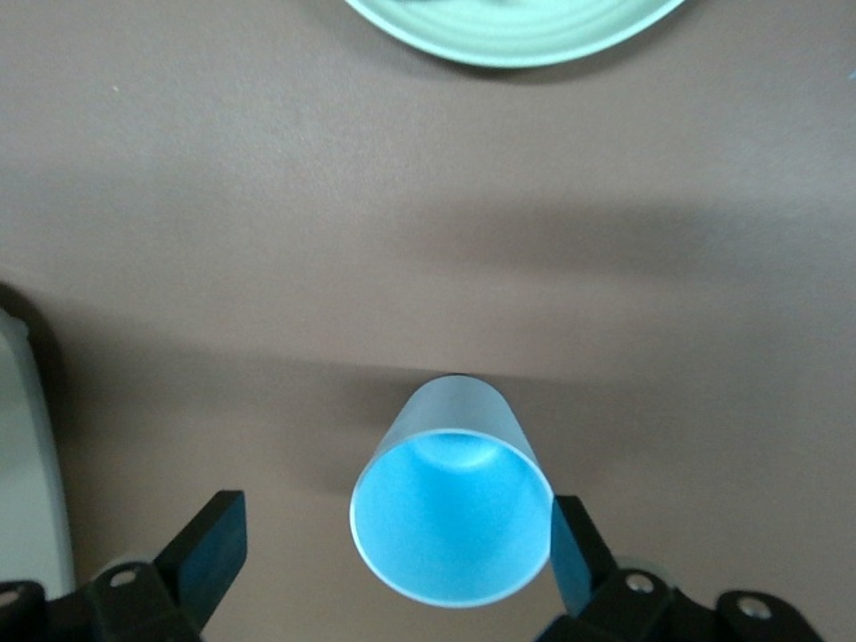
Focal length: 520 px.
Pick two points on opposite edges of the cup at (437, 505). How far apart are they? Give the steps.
True size ≈ 7.2 cm
Endpoints: (358, 548), (533, 454)
Size in the image = √((533 − 358)² + (548 − 454)²) = 199 px
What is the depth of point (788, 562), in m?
0.278
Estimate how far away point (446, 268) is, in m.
0.250
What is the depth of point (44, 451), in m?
0.268
